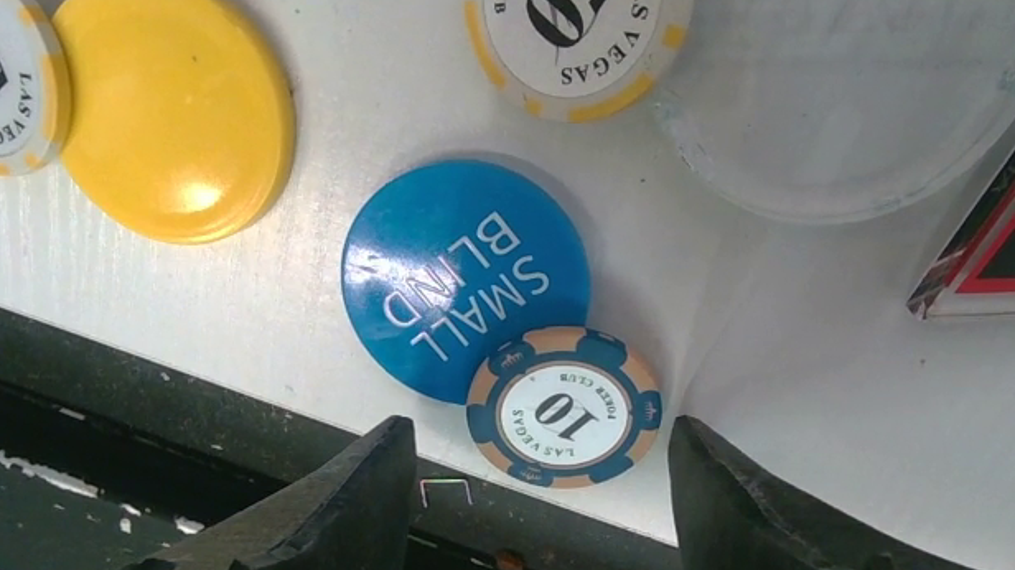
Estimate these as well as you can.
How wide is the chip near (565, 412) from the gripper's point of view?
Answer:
approximately 3.9 cm
